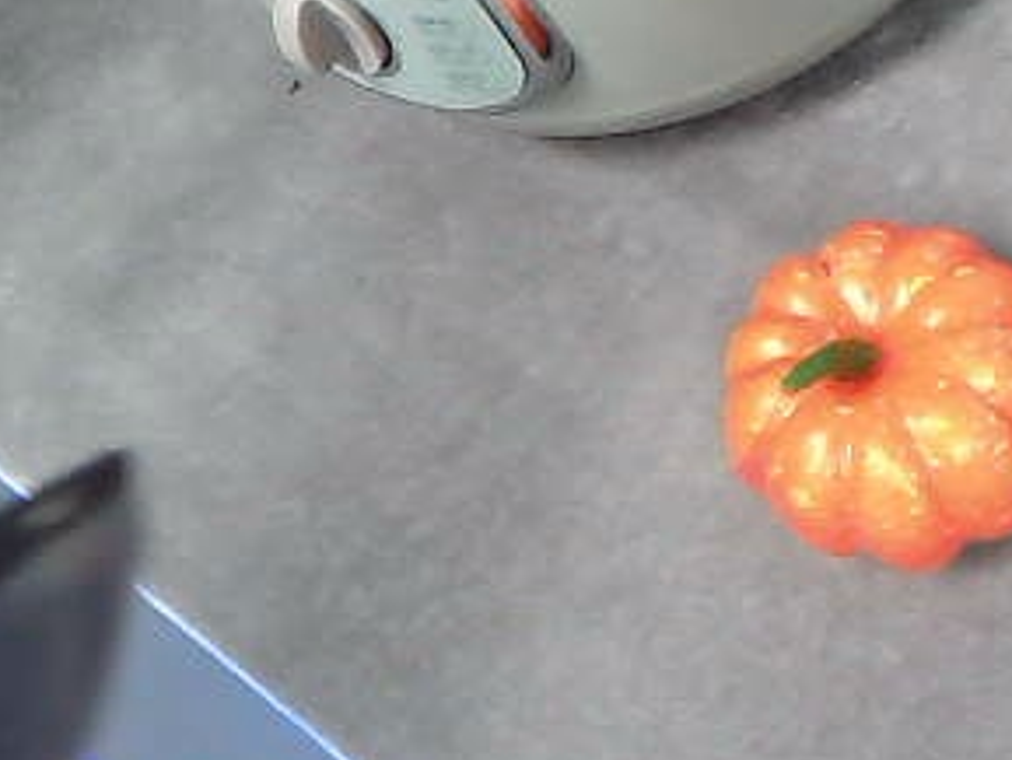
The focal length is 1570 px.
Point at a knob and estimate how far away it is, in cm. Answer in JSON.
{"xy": [327, 33], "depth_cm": 41.9}
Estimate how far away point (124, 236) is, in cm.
52.6
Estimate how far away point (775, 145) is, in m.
0.460
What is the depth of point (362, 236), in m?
0.493
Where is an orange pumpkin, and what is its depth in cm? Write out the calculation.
Pixel: (894, 358)
Opposite edges: (896, 225), (896, 565)
Apparent size = 565 - 225 = 340 px
Actual size ~ 8.0 cm
Distance = focal length * actual size / apparent size = 1570 * 8.0 / 340 = 36.9 cm
